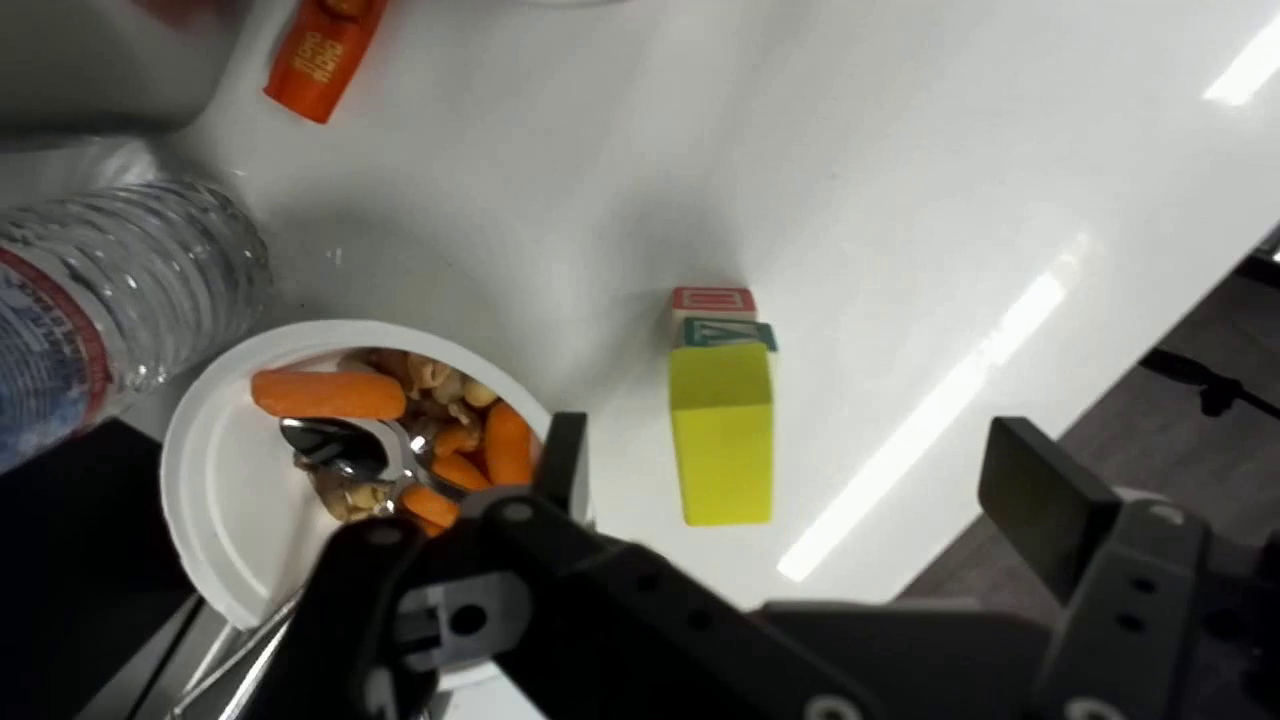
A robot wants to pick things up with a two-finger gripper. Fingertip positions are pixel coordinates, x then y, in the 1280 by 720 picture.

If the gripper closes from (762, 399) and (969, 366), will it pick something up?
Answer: No

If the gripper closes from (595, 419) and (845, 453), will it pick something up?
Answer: Yes

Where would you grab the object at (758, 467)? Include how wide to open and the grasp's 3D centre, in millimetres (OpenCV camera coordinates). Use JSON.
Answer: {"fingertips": [[639, 418], [798, 411]], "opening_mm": 49, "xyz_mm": [23, 16, 229]}

